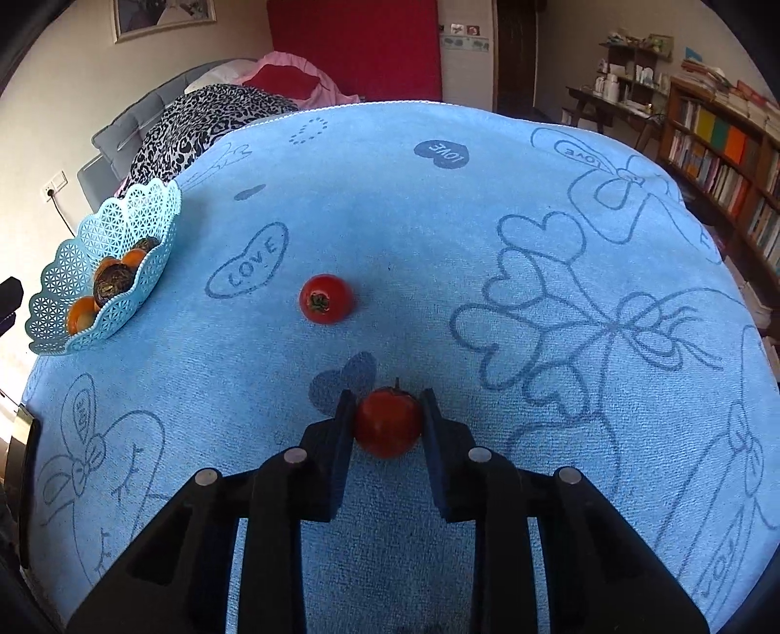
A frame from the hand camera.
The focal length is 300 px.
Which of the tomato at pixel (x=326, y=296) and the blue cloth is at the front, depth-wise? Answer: the tomato
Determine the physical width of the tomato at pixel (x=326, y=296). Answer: about 1.1in
